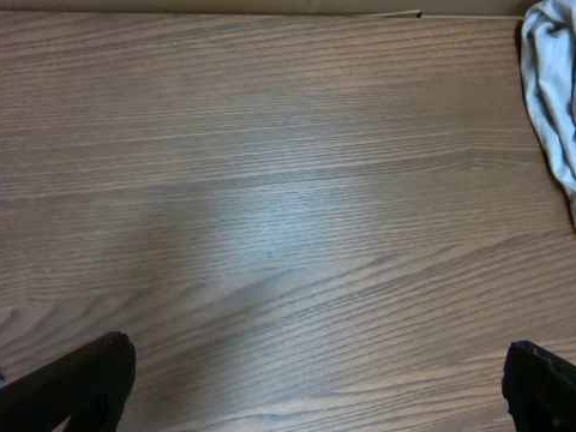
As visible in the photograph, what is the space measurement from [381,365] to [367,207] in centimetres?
15.8

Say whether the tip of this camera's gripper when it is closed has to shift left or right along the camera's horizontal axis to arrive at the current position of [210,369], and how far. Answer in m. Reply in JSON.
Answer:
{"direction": "left", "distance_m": 0.076}

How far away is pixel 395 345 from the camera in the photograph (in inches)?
15.03

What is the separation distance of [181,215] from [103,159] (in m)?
0.083

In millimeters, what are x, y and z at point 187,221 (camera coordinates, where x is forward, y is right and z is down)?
(365, -90, 5)

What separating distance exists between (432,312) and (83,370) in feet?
1.219

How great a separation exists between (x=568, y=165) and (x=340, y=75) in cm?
28.2

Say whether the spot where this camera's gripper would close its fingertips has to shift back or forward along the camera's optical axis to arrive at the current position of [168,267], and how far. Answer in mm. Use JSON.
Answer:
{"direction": "forward", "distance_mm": 263}

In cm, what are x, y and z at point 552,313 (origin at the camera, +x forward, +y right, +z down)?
(41.3, 29.9, 11.1)

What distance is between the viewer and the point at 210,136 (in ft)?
1.233

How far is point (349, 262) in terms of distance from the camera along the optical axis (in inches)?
15.09

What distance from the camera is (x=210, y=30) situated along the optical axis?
1.269 feet

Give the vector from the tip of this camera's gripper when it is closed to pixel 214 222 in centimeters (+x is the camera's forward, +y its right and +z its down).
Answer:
(27.3, -7.5, -2.8)

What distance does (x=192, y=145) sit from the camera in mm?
372

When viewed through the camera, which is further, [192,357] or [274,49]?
[274,49]

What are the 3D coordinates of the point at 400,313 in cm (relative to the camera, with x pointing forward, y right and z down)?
(38.6, 11.4, 9.9)

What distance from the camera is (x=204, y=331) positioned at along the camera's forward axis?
0.356m

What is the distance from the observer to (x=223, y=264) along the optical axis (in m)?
0.365

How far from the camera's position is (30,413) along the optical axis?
67mm

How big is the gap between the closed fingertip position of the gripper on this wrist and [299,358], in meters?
0.289

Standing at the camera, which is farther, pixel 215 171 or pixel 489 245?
pixel 489 245

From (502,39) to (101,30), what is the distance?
432 mm

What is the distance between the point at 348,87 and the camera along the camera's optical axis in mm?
403

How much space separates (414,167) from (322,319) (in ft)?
0.608

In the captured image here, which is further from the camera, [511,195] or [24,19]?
[511,195]
